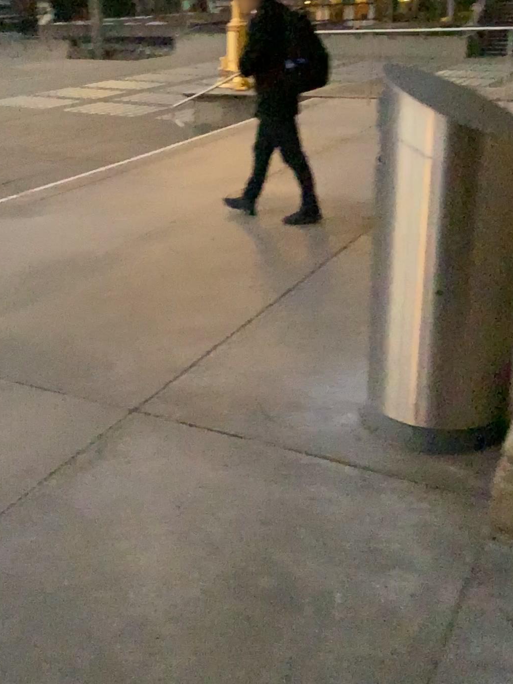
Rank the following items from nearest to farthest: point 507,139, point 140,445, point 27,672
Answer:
point 27,672
point 507,139
point 140,445

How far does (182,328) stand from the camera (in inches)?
154

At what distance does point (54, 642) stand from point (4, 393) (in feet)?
4.87

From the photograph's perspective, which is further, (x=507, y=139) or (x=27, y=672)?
(x=507, y=139)

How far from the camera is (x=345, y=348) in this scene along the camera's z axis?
3.68 m

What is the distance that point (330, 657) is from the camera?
201 cm

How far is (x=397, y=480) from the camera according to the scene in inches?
106

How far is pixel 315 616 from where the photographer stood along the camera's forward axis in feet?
7.02

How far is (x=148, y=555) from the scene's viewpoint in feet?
7.75

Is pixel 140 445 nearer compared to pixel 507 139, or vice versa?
pixel 507 139

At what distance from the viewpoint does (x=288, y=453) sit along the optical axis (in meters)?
2.87

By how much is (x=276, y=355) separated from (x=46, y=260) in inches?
77.7

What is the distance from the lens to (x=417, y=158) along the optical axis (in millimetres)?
2492

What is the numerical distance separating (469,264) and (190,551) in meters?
1.24

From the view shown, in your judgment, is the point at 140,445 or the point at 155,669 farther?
the point at 140,445

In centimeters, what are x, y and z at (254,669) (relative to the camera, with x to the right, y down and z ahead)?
(-1, 79, 198)

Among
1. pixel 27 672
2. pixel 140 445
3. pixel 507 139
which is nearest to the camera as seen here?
pixel 27 672

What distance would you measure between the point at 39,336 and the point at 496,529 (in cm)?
234

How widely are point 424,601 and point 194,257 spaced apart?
3.05 m

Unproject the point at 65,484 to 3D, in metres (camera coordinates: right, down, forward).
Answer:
(-0.64, 0.48, 2.70)

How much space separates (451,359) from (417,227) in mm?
469

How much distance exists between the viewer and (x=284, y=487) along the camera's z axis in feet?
8.79

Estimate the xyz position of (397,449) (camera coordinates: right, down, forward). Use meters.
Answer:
(0.50, 0.38, 2.87)
